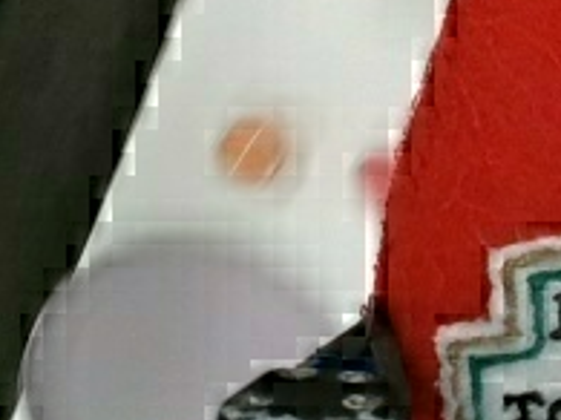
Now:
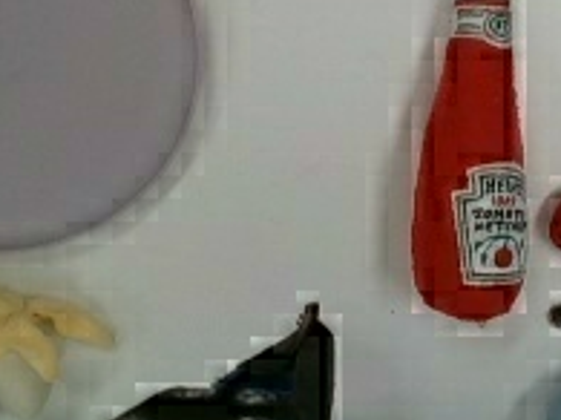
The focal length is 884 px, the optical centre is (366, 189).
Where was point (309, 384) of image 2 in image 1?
on the gripper
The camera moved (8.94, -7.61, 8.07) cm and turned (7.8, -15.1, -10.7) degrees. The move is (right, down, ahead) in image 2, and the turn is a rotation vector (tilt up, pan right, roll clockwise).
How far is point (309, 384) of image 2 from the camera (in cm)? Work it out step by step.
Match in image 1: it moves with the camera, so can't triangulate
Depth by eye ≈ 13.1 cm
